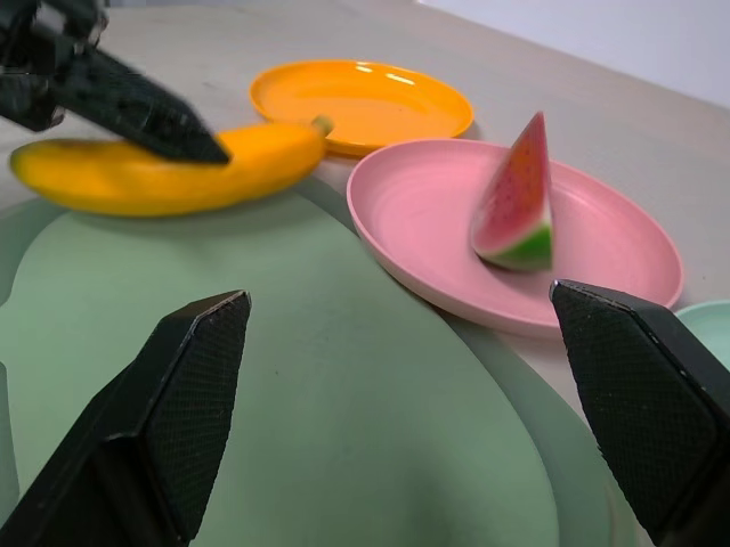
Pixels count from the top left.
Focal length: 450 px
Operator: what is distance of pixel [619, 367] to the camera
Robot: Approximately 7.6 centimetres.
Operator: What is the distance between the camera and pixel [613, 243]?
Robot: Approximately 27.0 centimetres.
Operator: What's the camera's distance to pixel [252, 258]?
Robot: Approximately 23.8 centimetres.
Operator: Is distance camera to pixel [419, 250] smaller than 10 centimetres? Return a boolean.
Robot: False
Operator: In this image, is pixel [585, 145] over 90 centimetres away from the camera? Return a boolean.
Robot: False
